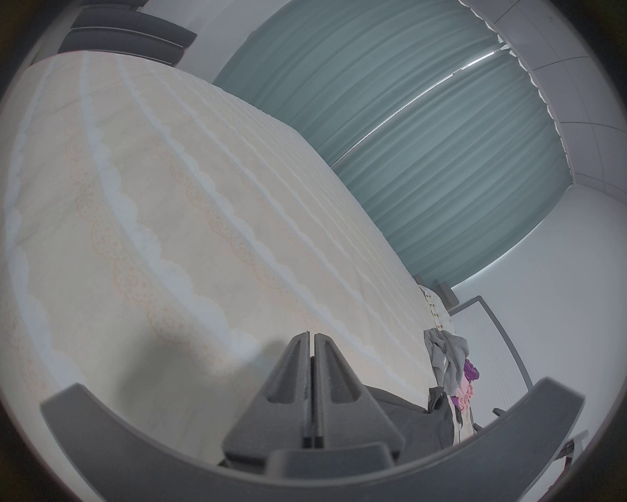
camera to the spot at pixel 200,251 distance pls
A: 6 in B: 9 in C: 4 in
C
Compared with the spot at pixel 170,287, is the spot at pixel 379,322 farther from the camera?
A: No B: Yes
B
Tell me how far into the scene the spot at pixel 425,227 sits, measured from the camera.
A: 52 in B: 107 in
A
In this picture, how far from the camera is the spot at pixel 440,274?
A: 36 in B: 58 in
B
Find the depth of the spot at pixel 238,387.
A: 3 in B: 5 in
A
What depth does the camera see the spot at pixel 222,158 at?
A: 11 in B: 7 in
B
